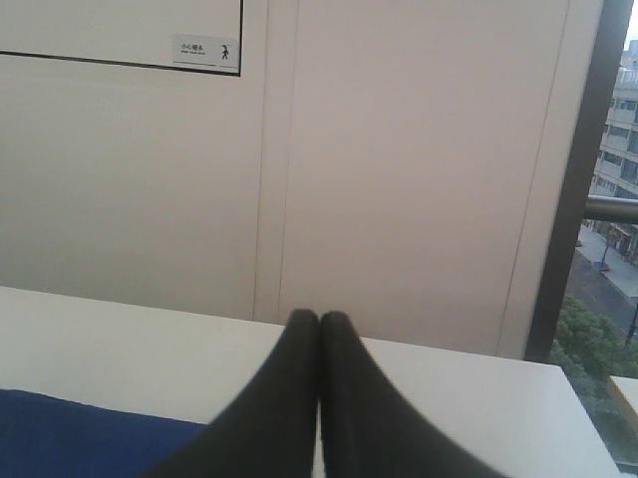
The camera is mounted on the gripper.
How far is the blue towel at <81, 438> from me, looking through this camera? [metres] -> 0.528 m
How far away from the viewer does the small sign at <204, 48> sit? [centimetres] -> 88.5 cm
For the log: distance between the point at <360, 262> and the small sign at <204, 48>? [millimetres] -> 494 mm
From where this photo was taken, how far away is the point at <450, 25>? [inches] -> 32.6 in
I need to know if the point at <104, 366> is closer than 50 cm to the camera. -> no
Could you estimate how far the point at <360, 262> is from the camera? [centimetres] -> 97.2 cm
